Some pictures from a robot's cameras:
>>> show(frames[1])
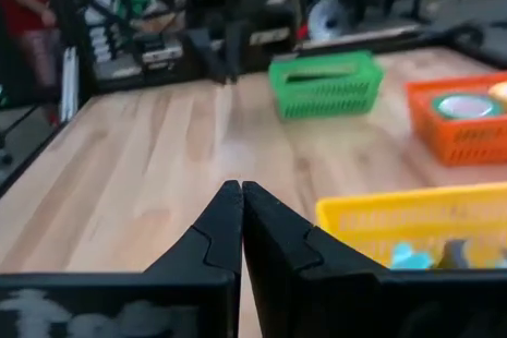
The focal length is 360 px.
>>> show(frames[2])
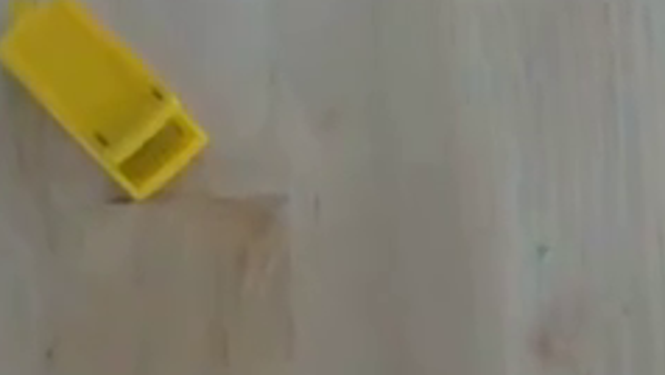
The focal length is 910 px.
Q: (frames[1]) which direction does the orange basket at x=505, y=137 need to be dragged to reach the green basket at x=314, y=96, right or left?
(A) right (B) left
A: B
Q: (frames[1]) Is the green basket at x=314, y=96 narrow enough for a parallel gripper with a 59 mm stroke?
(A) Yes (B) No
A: B
